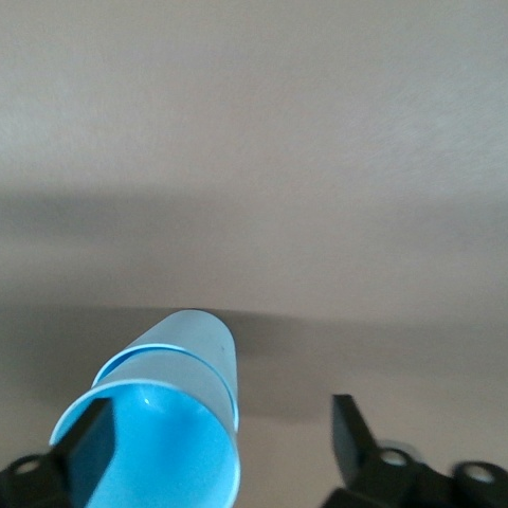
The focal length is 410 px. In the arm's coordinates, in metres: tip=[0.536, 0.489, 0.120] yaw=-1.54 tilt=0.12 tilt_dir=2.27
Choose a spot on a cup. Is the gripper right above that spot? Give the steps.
Cup: at (181, 370)
Spot straight below the gripper: (225, 404)
Error right in the picture ≈ -0.019 m
Error up in the picture ≈ 0.011 m
Picture right, in the arm's axes = (cos(yaw), sin(yaw)) = (cos(-1.54), sin(-1.54)) = (0.031, -1.000)
Picture up, in the arm's axes = (-sin(yaw), cos(yaw)) = (1.000, 0.031)
Move = error right * picture right + error up * picture up = -0.019 * (0.031, -1.000) + 0.011 * (1.000, 0.031) = (0.010, 0.019) m
Goal = tip + move = (0.536, 0.489) + (0.010, 0.019) = (0.546, 0.508) m
Length of the move = sqrt(0.010^2 + 0.019^2) = 0.021 m
Lined up (within 0.02 m)? 0.021 >= 0.02, so no
